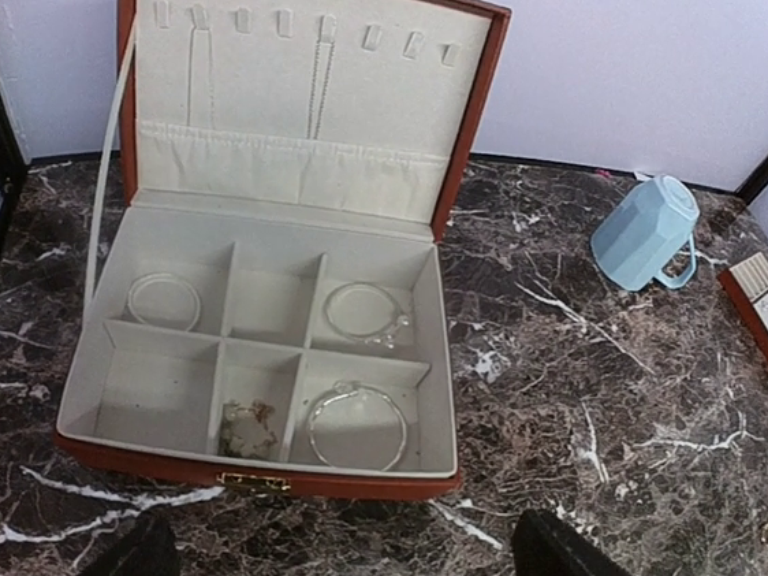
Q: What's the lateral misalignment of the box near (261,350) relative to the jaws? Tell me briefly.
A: 0.051 meters left.
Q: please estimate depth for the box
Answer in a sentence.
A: It's roughly 0.294 meters from the lens.
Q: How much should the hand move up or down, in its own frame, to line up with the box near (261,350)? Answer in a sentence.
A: It's 0.065 meters down.
